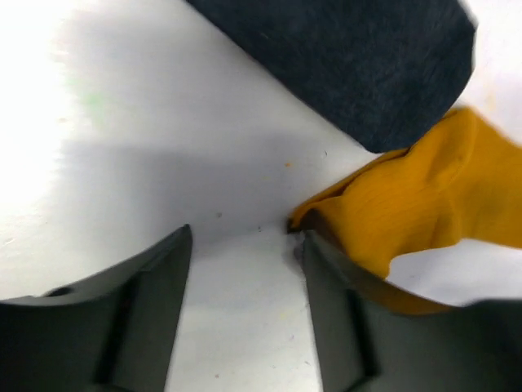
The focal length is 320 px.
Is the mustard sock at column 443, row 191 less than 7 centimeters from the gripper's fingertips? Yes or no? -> no
